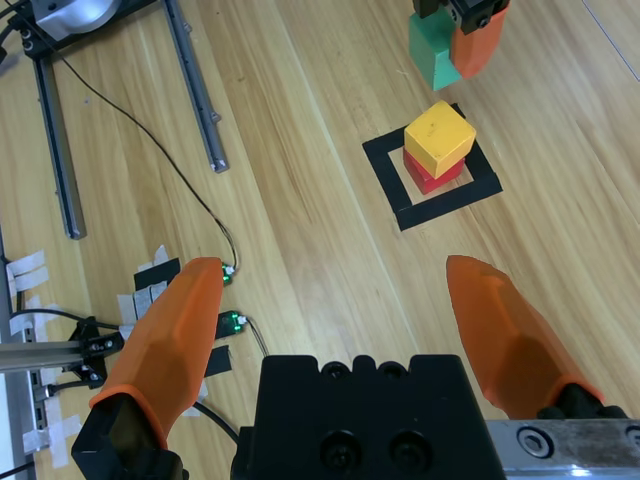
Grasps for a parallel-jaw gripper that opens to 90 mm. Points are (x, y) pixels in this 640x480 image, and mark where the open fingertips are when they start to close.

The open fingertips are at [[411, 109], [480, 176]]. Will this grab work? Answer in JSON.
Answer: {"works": true}

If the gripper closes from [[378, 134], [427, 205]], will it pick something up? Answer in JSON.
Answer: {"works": false, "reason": "slips"}

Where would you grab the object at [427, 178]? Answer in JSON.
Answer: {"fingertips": [[409, 115], [464, 182]]}

